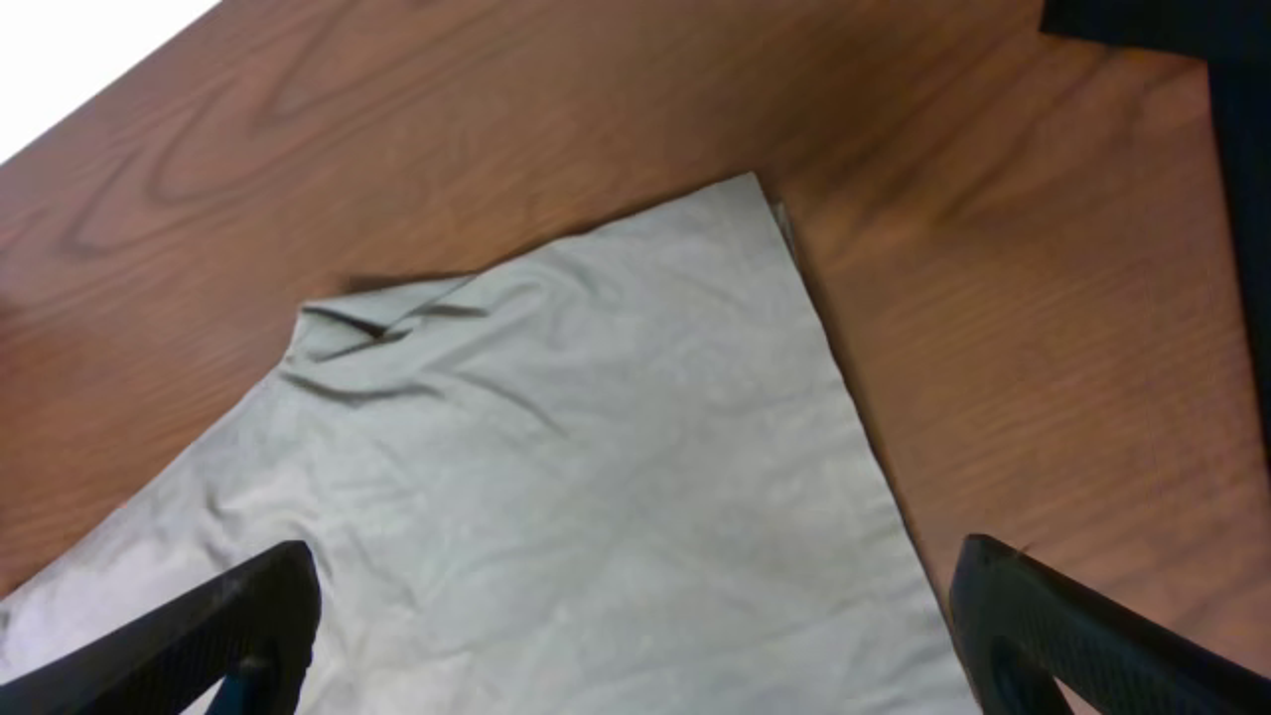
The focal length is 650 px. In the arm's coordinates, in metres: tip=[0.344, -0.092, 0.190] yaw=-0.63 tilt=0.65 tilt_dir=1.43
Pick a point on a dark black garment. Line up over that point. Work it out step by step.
Dark black garment: pixel (1212, 40)
Going straight down, the gripper lands at: (786, 494)
Gap right in the picture: about 0.162 m
Gap up in the picture: about 0.173 m
Picture right, in the arm's axes = (cos(yaw), sin(yaw)) = (cos(-0.63), sin(-0.63)) = (0.808, -0.589)
Picture up, in the arm's axes = (-sin(yaw), cos(yaw)) = (0.589, 0.808)
Move = gap right * picture right + gap up * picture up = 0.162 * (0.808, -0.589) + 0.173 * (0.589, 0.808) = (0.233, 0.044) m
Target = tip + move = (0.344, -0.092) + (0.233, 0.044) = (0.577, -0.048) m
Length of the move = sqrt(0.233^2 + 0.044^2) = 0.237 m
Lined up before the move (within 0.02 m)? 0.237 >= 0.02, so no
